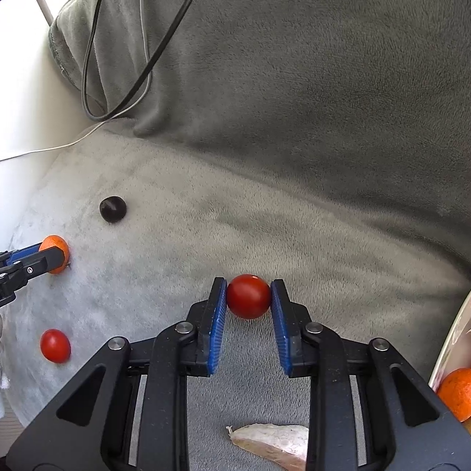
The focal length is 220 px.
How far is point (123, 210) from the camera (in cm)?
17.1
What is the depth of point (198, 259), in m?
0.150
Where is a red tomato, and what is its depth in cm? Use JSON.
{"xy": [247, 291], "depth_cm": 11.0}
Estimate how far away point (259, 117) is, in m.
0.150
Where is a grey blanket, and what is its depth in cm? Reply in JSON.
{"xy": [348, 151], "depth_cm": 13.2}
